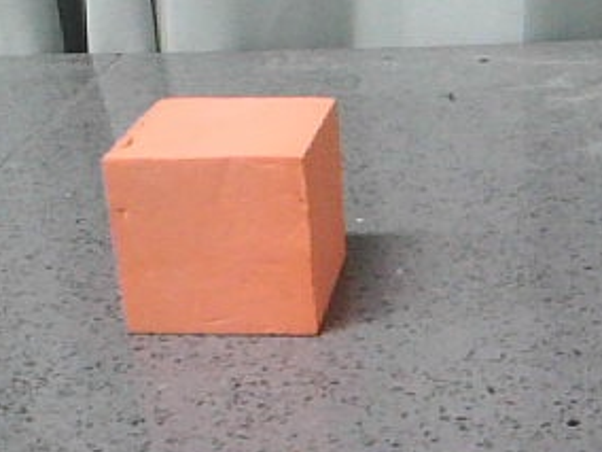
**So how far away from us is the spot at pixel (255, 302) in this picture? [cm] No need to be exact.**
33 centimetres

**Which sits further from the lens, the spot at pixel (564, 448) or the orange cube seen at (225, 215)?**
The orange cube seen at (225, 215)

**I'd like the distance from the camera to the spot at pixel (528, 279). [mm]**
352 millimetres

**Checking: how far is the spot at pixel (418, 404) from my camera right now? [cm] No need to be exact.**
29 centimetres

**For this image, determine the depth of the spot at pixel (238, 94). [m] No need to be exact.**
0.58 metres

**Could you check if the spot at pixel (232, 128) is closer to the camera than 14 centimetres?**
No

